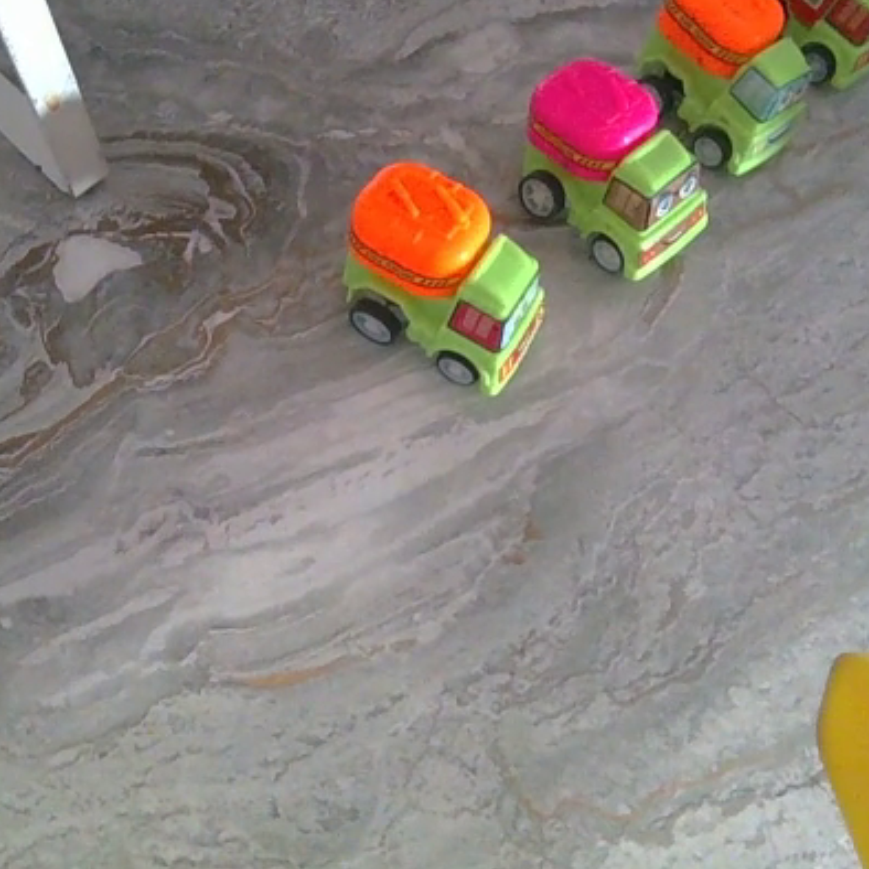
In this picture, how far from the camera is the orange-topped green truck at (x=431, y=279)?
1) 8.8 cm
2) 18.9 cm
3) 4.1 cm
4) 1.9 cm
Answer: 2
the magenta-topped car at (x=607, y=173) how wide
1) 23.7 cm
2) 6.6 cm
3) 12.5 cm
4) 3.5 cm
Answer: 4
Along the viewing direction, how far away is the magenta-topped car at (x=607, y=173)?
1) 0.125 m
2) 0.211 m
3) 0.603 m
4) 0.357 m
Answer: 2
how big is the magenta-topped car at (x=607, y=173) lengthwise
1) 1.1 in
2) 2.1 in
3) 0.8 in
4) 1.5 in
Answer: 2
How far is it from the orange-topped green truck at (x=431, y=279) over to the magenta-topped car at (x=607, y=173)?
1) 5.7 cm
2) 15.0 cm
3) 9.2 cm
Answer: 1
